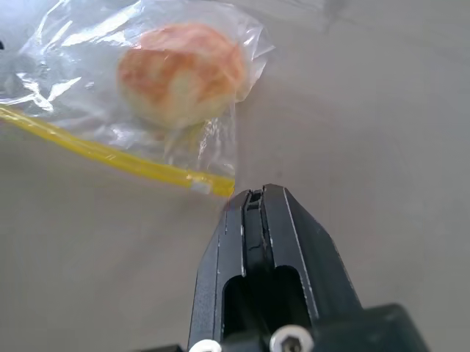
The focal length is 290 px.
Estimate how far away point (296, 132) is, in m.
0.19
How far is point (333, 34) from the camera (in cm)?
24.1
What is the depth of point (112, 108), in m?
0.18
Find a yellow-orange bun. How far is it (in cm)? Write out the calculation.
Location: (183, 73)
Edge pixels: (123, 94), (241, 54)
Size in the image = sqrt((241 - 123)^2 + (94 - 54)^2) = 125 px
Actual size ≈ 7.8 cm
Distance from the camera = focal length * actual size / size in the image = 290 * 7.8 / 125 = 18.1 cm
